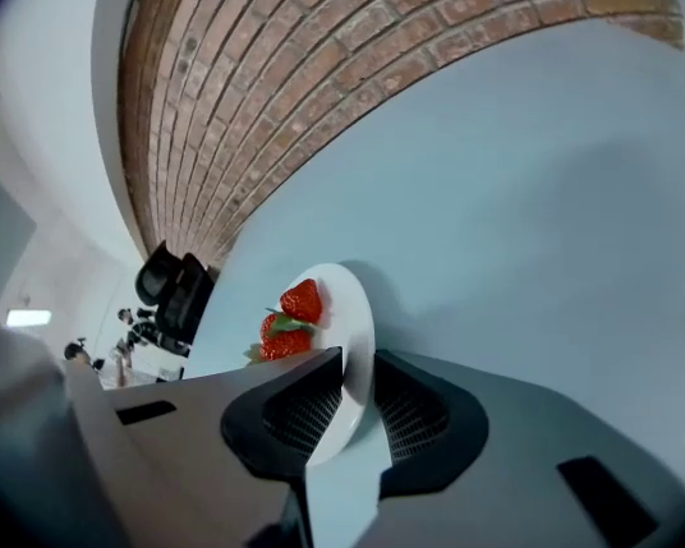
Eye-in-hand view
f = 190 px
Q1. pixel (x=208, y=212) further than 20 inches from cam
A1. Yes.

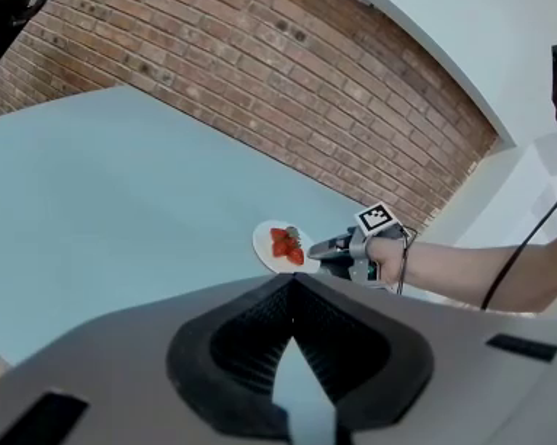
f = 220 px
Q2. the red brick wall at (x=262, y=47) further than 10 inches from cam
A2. Yes.

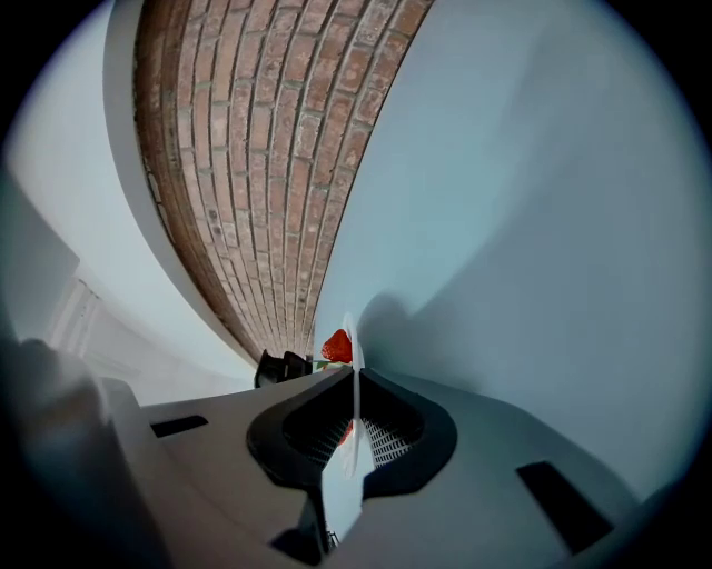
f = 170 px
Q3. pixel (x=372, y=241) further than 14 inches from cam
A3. No.

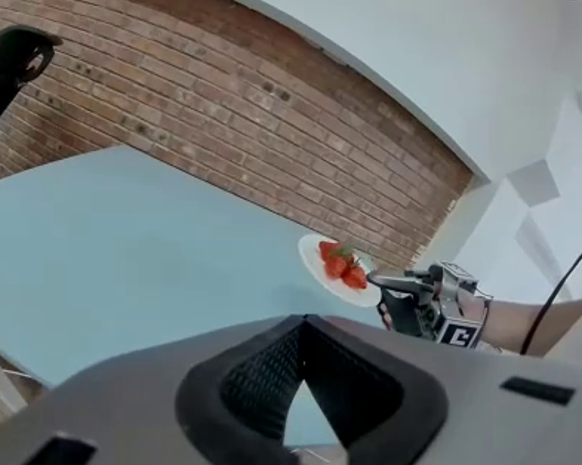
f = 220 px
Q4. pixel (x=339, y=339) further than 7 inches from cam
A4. No.

